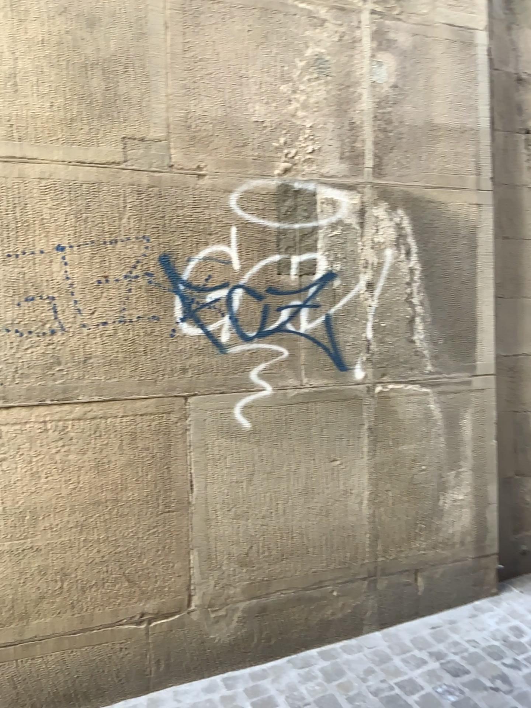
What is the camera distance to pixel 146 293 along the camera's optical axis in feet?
7.64

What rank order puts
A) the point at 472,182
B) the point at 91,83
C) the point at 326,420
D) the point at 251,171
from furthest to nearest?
the point at 472,182
the point at 326,420
the point at 251,171
the point at 91,83

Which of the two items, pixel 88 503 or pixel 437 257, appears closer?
pixel 88 503

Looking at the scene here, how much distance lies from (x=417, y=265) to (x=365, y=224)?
0.32 m

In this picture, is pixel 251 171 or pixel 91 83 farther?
pixel 251 171

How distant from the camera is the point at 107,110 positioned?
7.38 ft

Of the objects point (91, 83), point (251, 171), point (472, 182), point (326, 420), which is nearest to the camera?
point (91, 83)

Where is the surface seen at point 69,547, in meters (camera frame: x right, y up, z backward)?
(-0.76, -0.75, -2.28)

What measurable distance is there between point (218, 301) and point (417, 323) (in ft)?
3.15

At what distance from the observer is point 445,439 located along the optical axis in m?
2.84

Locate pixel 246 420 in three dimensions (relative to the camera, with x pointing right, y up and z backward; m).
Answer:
(-0.09, -0.29, -2.49)

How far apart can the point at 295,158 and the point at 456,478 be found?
168cm

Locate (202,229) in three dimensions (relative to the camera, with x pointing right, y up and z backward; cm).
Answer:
(-26, 50, -239)

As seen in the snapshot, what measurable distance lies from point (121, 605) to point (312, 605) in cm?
84

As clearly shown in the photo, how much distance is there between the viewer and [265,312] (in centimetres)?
250

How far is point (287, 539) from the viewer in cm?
259

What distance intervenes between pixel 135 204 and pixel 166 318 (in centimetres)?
46

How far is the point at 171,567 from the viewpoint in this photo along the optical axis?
2418 mm

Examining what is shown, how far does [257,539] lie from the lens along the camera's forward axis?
2.54 meters

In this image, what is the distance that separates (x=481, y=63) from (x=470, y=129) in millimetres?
323

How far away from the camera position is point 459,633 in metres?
2.68

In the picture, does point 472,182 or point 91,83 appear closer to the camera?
point 91,83

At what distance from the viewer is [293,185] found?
2.51 meters
